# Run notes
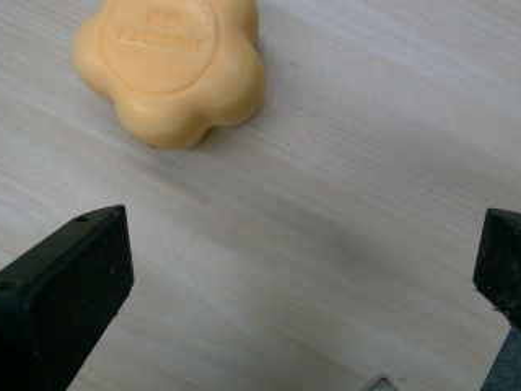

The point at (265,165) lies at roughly 14.2 centimetres from the camera.
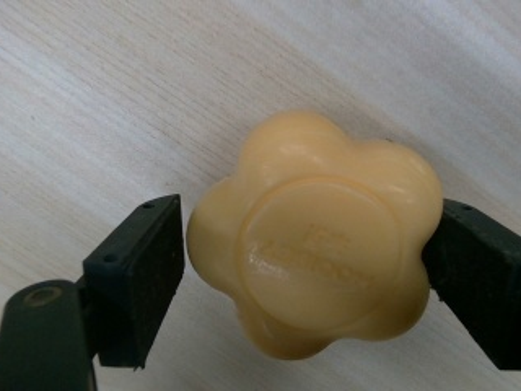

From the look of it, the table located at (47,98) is 11.4 centimetres from the camera.
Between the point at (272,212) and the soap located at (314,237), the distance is 1.0 centimetres.
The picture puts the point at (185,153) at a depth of 11.5 centimetres.
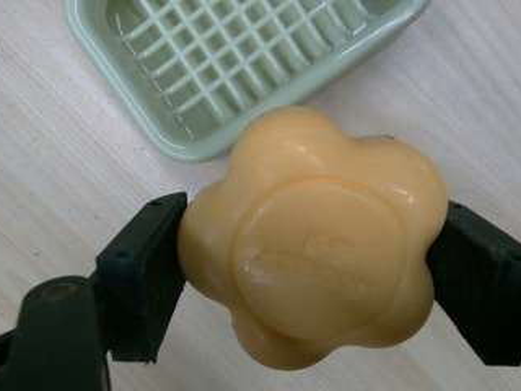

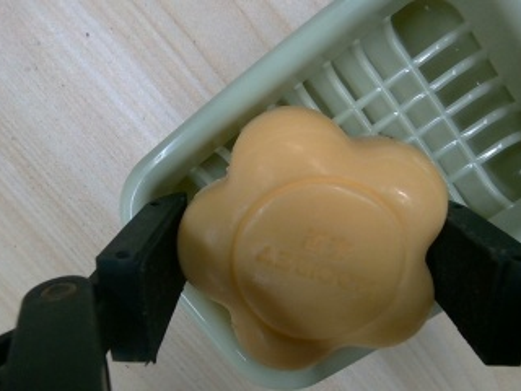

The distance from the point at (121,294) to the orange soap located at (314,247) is 3.9 centimetres.
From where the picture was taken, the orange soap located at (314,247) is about 7.2 centimetres away.
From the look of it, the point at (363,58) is 10.8 centimetres from the camera.
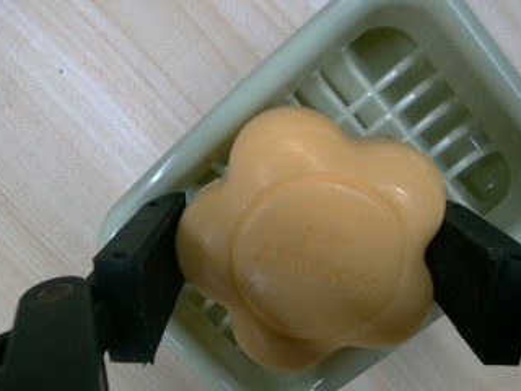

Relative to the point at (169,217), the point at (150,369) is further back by 6.1 centimetres.
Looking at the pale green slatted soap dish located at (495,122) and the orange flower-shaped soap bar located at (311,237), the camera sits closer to the orange flower-shaped soap bar.
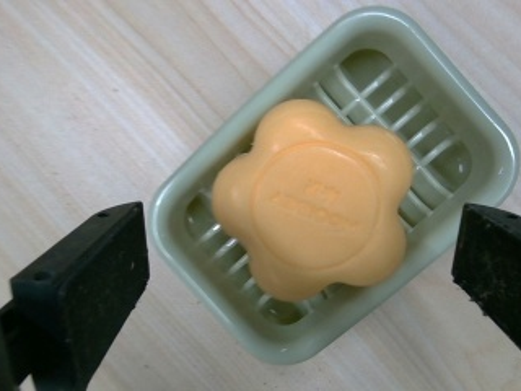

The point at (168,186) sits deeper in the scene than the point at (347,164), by 3.3 centimetres.
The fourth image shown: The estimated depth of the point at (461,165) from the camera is 11.5 centimetres.
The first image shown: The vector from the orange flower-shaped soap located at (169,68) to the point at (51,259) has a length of 6.8 centimetres.
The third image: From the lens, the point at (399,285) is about 7.5 centimetres away.
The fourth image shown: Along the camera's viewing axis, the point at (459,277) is 7.6 centimetres out.
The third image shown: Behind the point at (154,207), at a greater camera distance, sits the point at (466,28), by 5.9 centimetres.
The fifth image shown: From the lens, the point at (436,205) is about 7.6 centimetres away.
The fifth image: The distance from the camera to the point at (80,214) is 13.5 centimetres.
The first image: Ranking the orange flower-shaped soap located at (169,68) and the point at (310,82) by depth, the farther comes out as the point at (310,82).
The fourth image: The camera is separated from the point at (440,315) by 13.2 centimetres.
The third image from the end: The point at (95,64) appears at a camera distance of 12.6 centimetres.
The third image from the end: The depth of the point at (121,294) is 6.8 centimetres.
